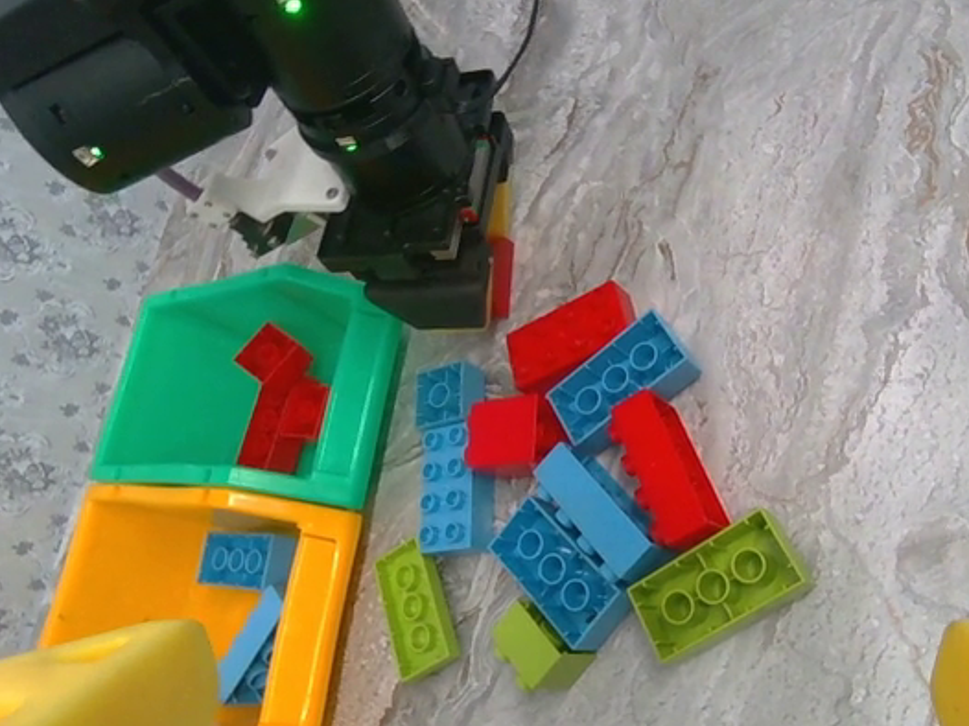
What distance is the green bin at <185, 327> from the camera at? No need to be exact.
18 inches
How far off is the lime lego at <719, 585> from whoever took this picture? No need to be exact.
11 inches
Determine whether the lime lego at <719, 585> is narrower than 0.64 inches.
no
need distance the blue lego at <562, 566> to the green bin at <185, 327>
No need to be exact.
12 inches
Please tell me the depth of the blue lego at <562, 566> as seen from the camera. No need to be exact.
12 inches
